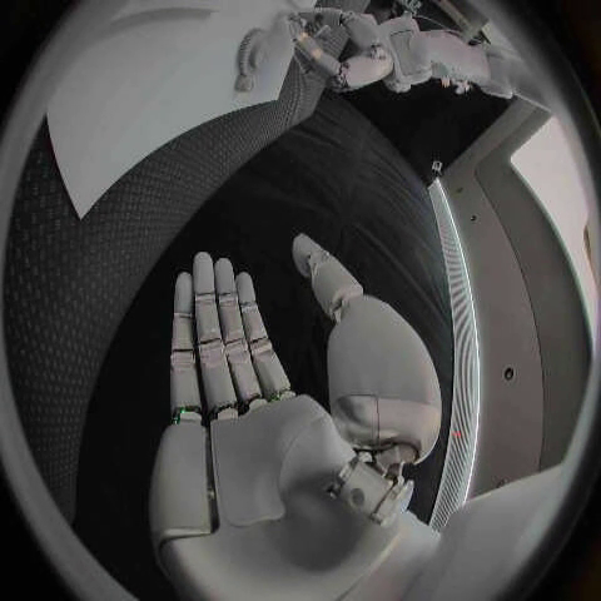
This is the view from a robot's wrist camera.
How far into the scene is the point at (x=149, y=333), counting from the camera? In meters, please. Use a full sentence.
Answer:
The estimated depth of the point at (x=149, y=333) from the camera is 0.188 m.
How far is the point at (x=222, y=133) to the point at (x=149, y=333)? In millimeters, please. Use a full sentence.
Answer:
A string stretched from the point at (x=222, y=133) to the point at (x=149, y=333) would measure 265 mm.
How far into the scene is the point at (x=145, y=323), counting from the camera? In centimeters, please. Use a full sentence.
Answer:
From the viewpoint of this photo, the point at (x=145, y=323) is 18.8 cm away.
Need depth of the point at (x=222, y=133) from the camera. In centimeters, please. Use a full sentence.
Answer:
Seen from the camera, the point at (x=222, y=133) lies at a depth of 19.6 cm.
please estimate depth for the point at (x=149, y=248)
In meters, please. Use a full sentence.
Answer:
The point at (x=149, y=248) lies at roughly 0.179 m from the camera.
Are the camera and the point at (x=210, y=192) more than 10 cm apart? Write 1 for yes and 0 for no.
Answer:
1
